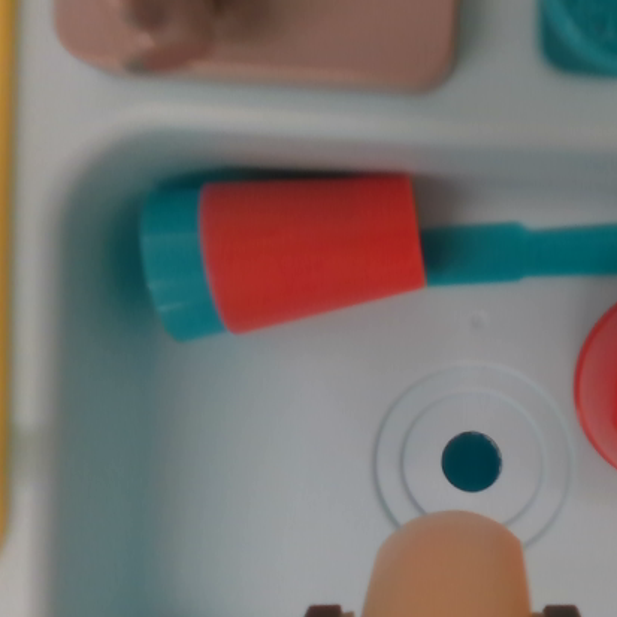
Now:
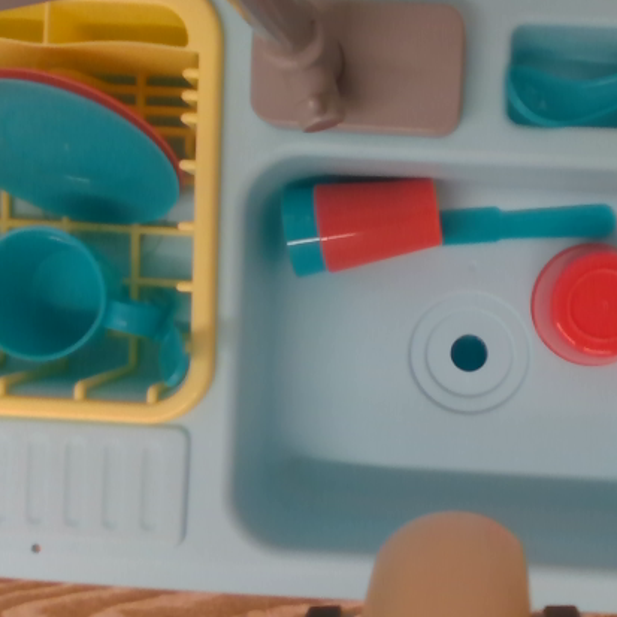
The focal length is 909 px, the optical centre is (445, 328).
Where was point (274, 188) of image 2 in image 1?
[129, 190]
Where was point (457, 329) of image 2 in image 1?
[453, 423]
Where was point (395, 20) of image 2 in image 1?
out of view
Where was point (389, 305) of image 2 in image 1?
[340, 383]
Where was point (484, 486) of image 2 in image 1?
out of view
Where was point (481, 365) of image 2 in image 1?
[492, 482]
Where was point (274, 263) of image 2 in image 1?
[136, 318]
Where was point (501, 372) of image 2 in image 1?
[524, 494]
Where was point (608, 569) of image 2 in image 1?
out of view
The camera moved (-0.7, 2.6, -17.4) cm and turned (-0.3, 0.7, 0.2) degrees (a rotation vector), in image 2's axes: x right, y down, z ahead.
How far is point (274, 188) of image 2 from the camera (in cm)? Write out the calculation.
Same point in image 1: (129, 190)
Lens distortion: small
Without the rotation = (129, 190) rotated by (0.3, -0.7, -0.2) degrees = (116, 186)
Disparity in x = 116 - 274 = -158 px
Pixels from centre = 116 - 445 = -329 px
Depth = (focal length * move right - pixels from centre * move ahead) / disparity = (909 * (-0.7) - (-329) * (-17.4)) / (-158) = (-636.3 - 5724.6) / (-158) = -6360.9 / (-158) = 40.3 cm
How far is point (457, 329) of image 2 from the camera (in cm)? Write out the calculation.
Same point in image 1: (453, 423)
Lens distortion: small
Without the rotation = (453, 423) rotated by (0.3, -0.7, -0.2) degrees = (442, 418)
Disparity in y = 418 - 329 = 89 px
Pixels from centre = 418 - 328 = 90 px
Depth = (focal length * move down - pixels from centre * move ahead) / disparity = (909 * 2.6 - 90 * (-17.4)) / 89 = (2363.4 - (-1566)) / 89 = 3929.4 / 89 = 44.2 cm
